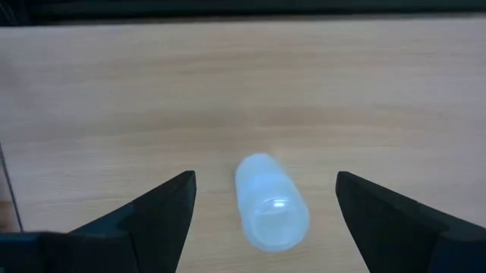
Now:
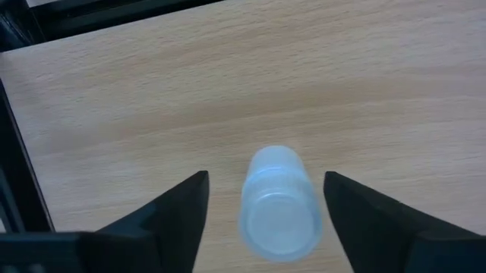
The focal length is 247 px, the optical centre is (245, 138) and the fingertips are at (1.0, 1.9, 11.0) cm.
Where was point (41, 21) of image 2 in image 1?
[26, 0]
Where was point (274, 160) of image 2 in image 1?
[264, 167]
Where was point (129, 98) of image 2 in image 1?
[125, 96]
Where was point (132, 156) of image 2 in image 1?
[120, 152]
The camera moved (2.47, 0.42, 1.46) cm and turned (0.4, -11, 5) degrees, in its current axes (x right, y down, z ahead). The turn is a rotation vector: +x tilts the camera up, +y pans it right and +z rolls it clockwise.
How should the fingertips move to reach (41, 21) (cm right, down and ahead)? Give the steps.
Same point in image 1: (26, 0)
Lens distortion: small
With the camera's turn undone = (26, 0) rotated by (-0.4, 11, -5) degrees = (91, 36)
Disparity in x = 91 - 41 = 50 px
Pixels from centre = 91 - 245 = -154 px
Depth = (focal length * move right - pixels from centre * move ahead) / disparity = (247 * 2.47 - (-154) * 1.46) / 50 = (610.09 - (-224.84)) / 50 = 834.93 / 50 = 16.7 cm
Right of the camera: about -14.0 cm
Down from the camera: about -8.1 cm
Offset = (right, down, depth) - fingertips = (-14.0, -8.1, 16.7) - (1.0, 1.9, 11.0) = (-15.0, -10.0, 5.7) cm
Between the fingers? no
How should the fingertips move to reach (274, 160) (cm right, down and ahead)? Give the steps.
Same point in image 1: (264, 167)
Lens distortion: small
With the camera's turn undone = (264, 167) rotated by (-0.4, 11, -5) degrees = (316, 166)
Disparity in x = 316 - 274 = 42 px
Pixels from centre = 316 - 245 = 71 px
Depth = (focal length * move right - pixels from centre * move ahead) / disparity = (247 * 2.47 - 71 * 1.46) / 42 = (610.09 - 103.66) / 42 = 506.43 / 42 = 12.1 cm
Right of the camera = (x - centre x) * depth / focal length = (274 - 245) * 12.1 / 247 = 1.4 cm
Down from the camera = (y - centre y) * depth / focal length = (160 - 138) * 12.1 / 247 = 1.1 cm
Offset = (right, down, depth) - fingertips = (1.4, 1.1, 12.1) - (1.0, 1.9, 11.0) = (0.4, -0.8, 1.1) cm
Between the fingers? maybe
